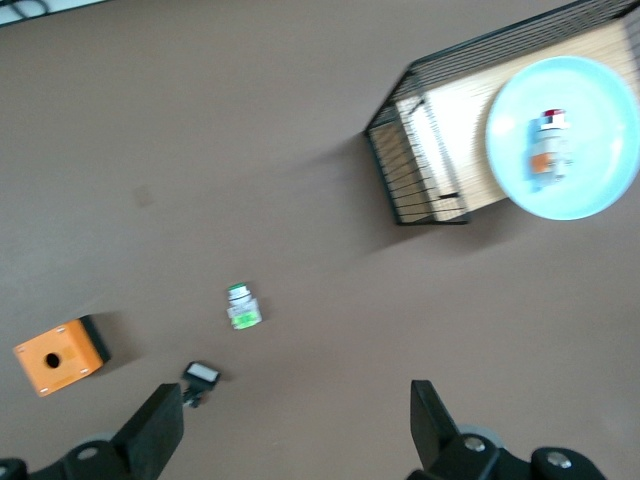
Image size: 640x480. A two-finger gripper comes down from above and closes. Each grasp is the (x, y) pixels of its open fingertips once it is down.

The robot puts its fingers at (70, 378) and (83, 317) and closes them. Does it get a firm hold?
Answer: No

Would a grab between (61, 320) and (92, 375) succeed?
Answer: Yes

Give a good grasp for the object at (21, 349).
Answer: [[45, 328], [88, 376]]

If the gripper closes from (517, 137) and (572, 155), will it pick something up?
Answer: Yes

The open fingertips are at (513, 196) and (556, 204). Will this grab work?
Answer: No

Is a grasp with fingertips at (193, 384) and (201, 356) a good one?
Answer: Yes

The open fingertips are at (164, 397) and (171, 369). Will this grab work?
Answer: No

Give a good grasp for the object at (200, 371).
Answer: [[180, 369], [225, 377]]

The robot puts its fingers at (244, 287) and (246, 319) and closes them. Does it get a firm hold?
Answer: No

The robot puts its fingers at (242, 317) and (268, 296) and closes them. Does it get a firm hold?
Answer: No

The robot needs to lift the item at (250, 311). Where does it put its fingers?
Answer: [[225, 311], [262, 296]]

